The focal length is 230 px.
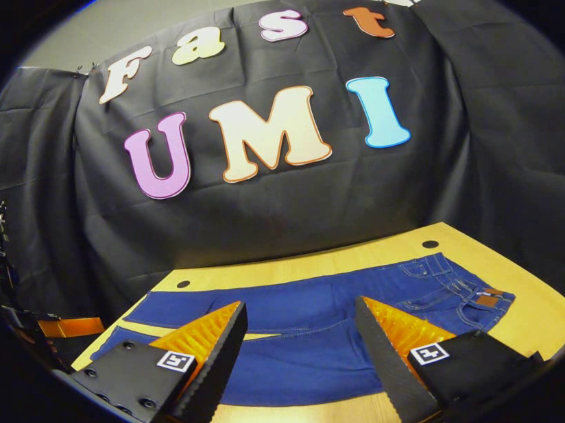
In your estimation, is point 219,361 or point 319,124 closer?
point 219,361

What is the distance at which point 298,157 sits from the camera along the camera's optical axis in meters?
0.699

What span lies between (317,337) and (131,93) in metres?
1.098

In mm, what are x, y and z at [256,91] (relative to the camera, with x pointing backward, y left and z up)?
(-649, 98, 467)

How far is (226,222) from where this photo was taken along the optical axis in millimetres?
757

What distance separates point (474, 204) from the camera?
2.132ft

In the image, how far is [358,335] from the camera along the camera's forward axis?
0.319m

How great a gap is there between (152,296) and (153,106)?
78.7 cm

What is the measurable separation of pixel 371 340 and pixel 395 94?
2.773 feet

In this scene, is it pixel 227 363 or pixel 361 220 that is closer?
pixel 227 363

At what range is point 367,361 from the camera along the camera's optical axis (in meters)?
0.255

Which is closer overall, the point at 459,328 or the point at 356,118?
the point at 459,328

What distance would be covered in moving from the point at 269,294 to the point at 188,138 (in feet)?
2.052

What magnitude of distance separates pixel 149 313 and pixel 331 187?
75.6 cm

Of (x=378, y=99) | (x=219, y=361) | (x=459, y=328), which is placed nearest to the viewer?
(x=219, y=361)

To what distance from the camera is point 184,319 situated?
1.550 feet

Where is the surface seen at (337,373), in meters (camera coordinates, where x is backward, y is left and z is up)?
(-0.248, -0.080, -0.291)

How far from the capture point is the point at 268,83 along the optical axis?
0.641m

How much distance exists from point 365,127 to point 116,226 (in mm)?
1078

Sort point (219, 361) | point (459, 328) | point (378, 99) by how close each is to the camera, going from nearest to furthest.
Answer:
point (219, 361) → point (459, 328) → point (378, 99)

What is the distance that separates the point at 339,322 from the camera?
1.211ft

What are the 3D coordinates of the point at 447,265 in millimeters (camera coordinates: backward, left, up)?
(-405, -392, -150)

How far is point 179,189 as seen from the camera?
0.719m
